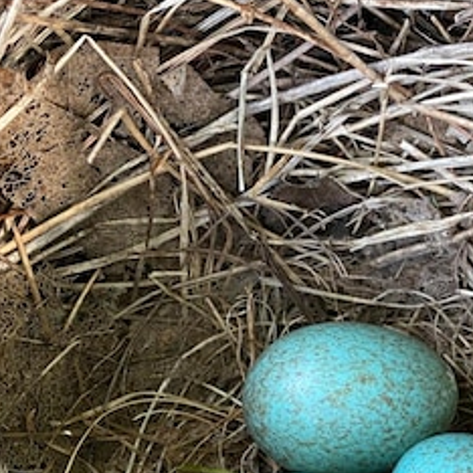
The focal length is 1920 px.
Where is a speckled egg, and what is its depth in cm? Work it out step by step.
Position in the image: (346, 399)
Endpoints: (245, 409), (455, 387)
Apparent size = sqrt((455 - 245)^2 + (409 - 387)^2) = 211 px
True size: about 2.7 cm
Distance = focal length * true size / apparent size = 1920 * 2.7 / 211 = 24.6 cm
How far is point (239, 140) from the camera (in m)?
0.256
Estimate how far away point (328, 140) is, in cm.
25.9
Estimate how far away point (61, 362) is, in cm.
25.7
